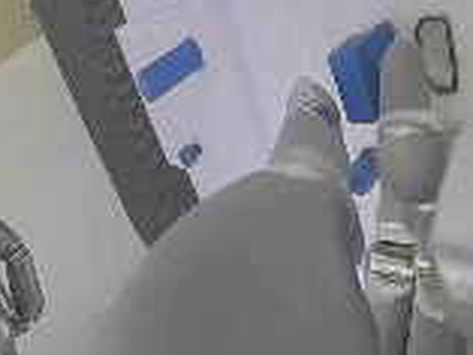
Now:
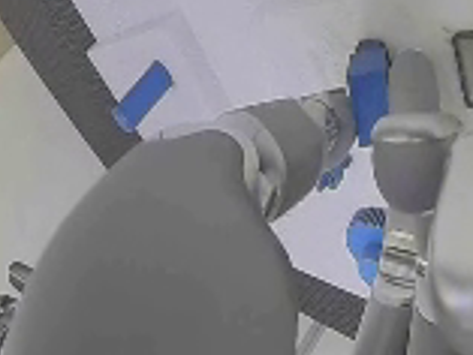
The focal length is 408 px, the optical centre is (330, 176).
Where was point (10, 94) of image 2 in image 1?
[26, 89]
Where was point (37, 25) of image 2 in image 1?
[68, 2]
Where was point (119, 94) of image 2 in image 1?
[138, 71]
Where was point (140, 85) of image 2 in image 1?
[163, 61]
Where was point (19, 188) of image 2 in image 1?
[18, 179]
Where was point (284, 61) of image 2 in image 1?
[332, 42]
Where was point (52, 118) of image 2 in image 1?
[62, 120]
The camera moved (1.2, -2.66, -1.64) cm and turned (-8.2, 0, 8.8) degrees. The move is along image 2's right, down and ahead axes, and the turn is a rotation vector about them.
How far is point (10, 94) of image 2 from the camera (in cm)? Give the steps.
Match in image 1: (26, 89)
Lens distortion: too large to triangulate
Depth ≈ 117.8 cm
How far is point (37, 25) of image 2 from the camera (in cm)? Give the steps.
Match in image 1: (68, 2)
Lens distortion: too large to triangulate
Depth ≈ 37.9 cm
